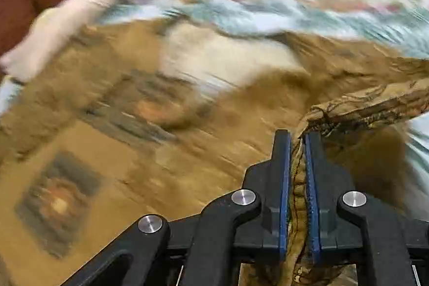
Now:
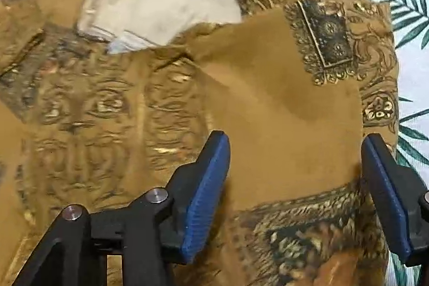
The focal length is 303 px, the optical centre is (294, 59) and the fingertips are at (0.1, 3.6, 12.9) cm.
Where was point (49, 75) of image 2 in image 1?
[144, 108]
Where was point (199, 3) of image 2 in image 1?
[261, 53]
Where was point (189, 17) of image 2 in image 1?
[255, 64]
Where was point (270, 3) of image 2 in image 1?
[316, 53]
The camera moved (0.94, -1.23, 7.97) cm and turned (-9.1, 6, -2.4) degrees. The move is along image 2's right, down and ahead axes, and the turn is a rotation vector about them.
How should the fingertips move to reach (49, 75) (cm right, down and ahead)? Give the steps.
Same point in image 1: (144, 108)
Lens distortion: too large to triangulate
Depth by eye ≈ 16.8 cm
Right of the camera ≈ -18.1 cm
Down from the camera ≈ 1.1 cm
Offset = (right, down, depth) - fingertips = (-18.1, 1.1, 16.8) - (0.1, 3.6, 12.9) = (-18.2, -2.5, 3.9) cm
Would the fingertips close on that exact spot? no
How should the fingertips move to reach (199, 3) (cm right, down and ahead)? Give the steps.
Same point in image 1: (261, 53)
Lens distortion: too large to triangulate
Depth by eye ≈ 21.5 cm
Right of the camera ≈ -7.1 cm
Down from the camera ≈ -4.2 cm
Offset = (right, down, depth) - fingertips = (-7.1, -4.2, 21.5) - (0.1, 3.6, 12.9) = (-7.2, -7.8, 8.6) cm
Would the fingertips close on that exact spot? no
